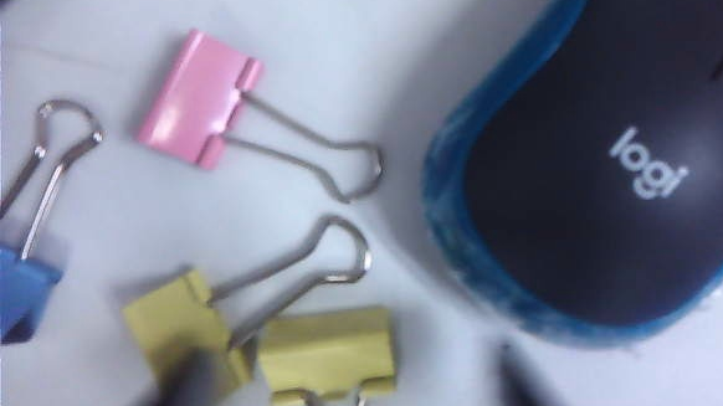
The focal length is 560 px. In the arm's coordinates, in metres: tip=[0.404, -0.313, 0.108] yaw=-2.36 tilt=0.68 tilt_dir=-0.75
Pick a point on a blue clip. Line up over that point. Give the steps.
Blue clip: at (24, 287)
Where the gripper would land: (363, 339)
Offset right in the image: about -0.069 m
Offset up in the image: about 0.008 m
Image right, in the arm's axes = (cos(yaw), sin(yaw)) = (cos(-2.36), sin(-2.36)) = (-0.710, -0.704)
Image up, in the arm's axes = (-sin(yaw), cos(yaw)) = (0.704, -0.710)
Move = offset right * image right + offset up * image up = -0.069 * (-0.710, -0.704) + 0.008 * (0.704, -0.710) = (0.055, 0.043) m
Target = tip + move = (0.404, -0.313) + (0.055, 0.043) = (0.459, -0.270) m
Distance to move = sqrt(0.055^2 + 0.043^2) = 0.070 m
Lined up already (within 0.02 m)? 0.070 >= 0.02, so no
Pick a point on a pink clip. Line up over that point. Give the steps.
Pink clip: at (200, 98)
Where the gripper would land: (363, 339)
Offset right in the image: about -0.036 m
Offset up in the image: about 0.047 m
Image right, in the arm's axes = (cos(yaw), sin(yaw)) = (cos(-2.36), sin(-2.36)) = (-0.710, -0.704)
Image up, in the arm's axes = (-sin(yaw), cos(yaw)) = (0.704, -0.710)
Move = offset right * image right + offset up * image up = -0.036 * (-0.710, -0.704) + 0.047 * (0.704, -0.710) = (0.059, -0.008) m
Target = tip + move = (0.404, -0.313) + (0.059, -0.008) = (0.463, -0.321) m
Distance to move = sqrt(0.059^2 + (-0.008)^2) = 0.060 m
Lined up already (within 0.02 m)? 0.060 >= 0.02, so no
